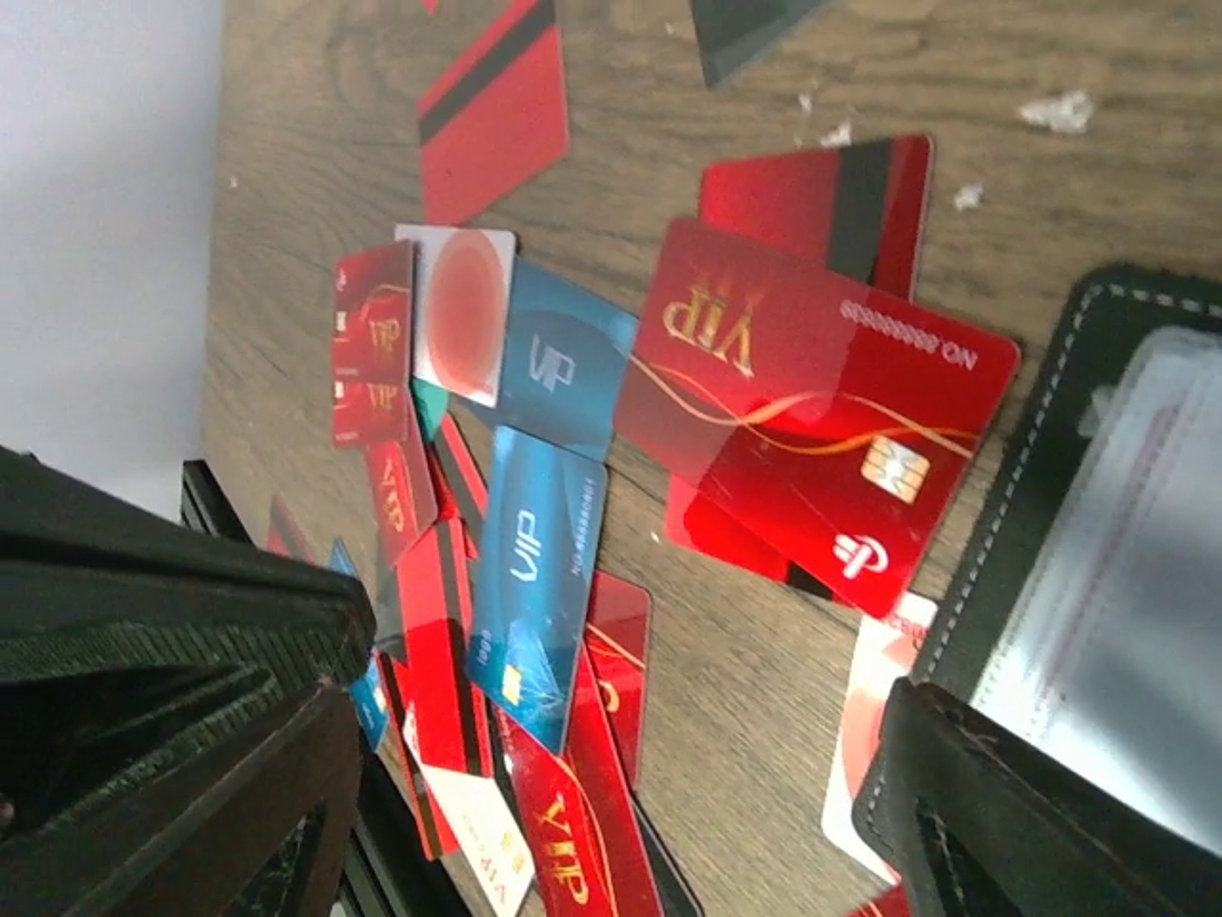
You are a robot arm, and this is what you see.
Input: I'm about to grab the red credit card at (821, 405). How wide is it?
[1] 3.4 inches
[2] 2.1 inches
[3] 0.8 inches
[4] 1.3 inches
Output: [2] 2.1 inches
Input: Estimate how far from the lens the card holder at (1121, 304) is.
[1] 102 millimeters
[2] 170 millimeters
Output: [1] 102 millimeters
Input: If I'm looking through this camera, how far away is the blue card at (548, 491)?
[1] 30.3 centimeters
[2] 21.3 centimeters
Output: [2] 21.3 centimeters
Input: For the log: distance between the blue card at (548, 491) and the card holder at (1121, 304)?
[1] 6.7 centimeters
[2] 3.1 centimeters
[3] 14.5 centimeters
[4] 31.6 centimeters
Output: [3] 14.5 centimeters
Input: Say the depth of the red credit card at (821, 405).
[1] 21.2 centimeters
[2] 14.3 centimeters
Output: [2] 14.3 centimeters
